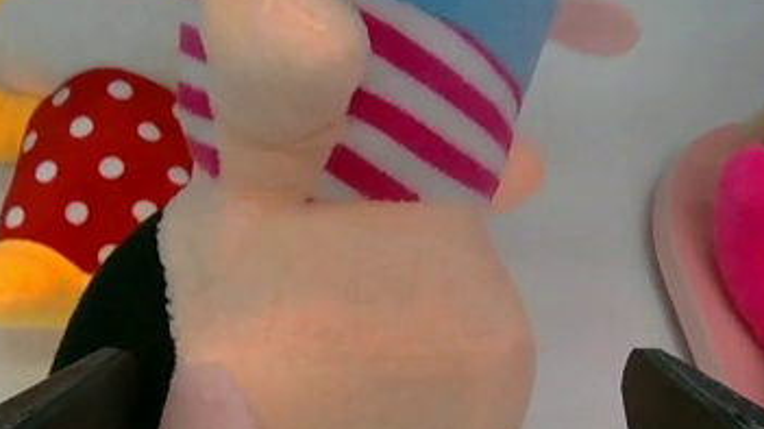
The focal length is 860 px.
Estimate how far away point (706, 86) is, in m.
0.543
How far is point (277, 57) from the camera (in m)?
0.130
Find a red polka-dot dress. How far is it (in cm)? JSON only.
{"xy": [103, 162], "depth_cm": 30.4}
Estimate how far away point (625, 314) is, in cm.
43.1
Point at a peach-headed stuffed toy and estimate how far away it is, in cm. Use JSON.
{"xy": [316, 308], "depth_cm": 14.9}
